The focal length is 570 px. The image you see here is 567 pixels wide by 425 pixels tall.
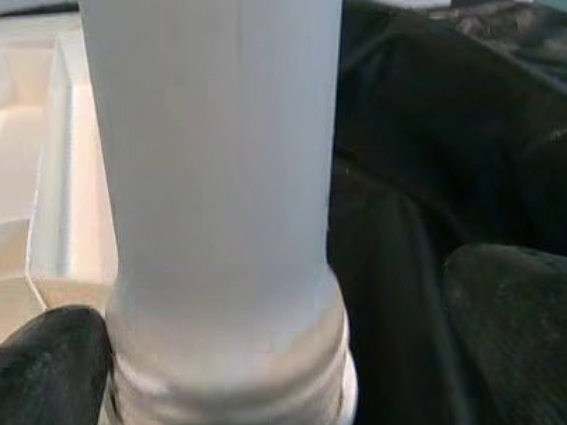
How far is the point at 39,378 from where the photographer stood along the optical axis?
0.069 m

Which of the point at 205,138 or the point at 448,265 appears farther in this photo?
the point at 448,265

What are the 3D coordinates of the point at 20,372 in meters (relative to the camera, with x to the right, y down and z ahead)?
(-0.033, 0.020, 0.067)

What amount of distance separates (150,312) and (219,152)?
3.0 centimetres

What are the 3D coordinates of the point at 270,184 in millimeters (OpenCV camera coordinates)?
(-2, -3, 67)

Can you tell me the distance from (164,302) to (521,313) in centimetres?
4.8

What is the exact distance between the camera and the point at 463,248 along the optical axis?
0.347ft

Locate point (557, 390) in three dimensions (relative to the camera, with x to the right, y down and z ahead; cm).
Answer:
(3.3, 2.2, 7.2)

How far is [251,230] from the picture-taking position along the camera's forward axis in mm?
70

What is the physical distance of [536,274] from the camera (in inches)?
3.58

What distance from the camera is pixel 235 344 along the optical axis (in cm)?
7.9

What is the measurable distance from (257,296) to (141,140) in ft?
0.084

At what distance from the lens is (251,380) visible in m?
0.082

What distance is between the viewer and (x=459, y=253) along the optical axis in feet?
0.345

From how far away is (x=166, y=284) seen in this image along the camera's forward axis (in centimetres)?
7.7

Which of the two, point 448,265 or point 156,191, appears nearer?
point 156,191

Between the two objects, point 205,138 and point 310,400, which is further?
point 310,400

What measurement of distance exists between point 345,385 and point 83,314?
0.157 ft

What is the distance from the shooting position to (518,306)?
0.079 meters

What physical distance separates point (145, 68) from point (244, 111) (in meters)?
0.012
